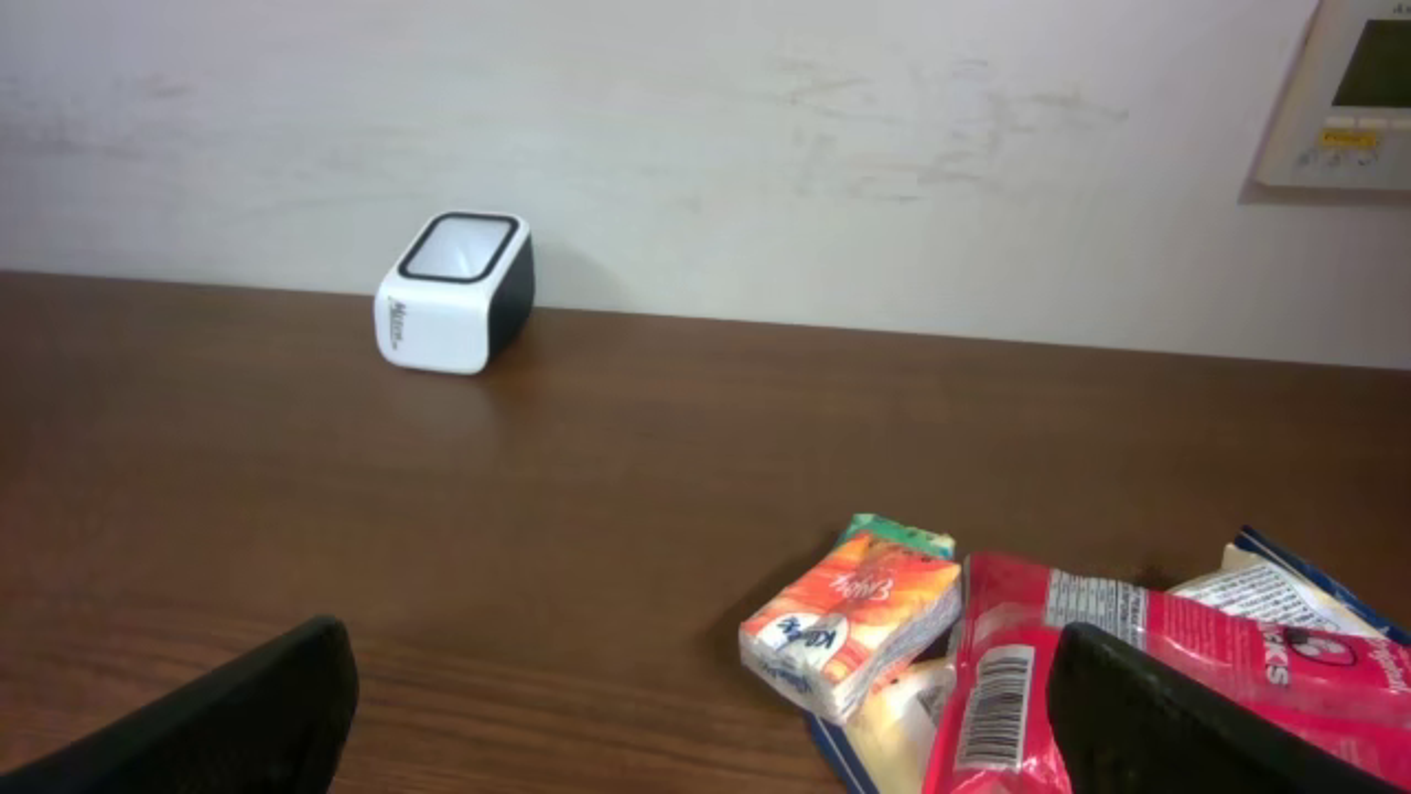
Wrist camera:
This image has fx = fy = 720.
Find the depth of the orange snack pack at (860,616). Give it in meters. approx. 0.260 m
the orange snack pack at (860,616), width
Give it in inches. approx. 2.0 in
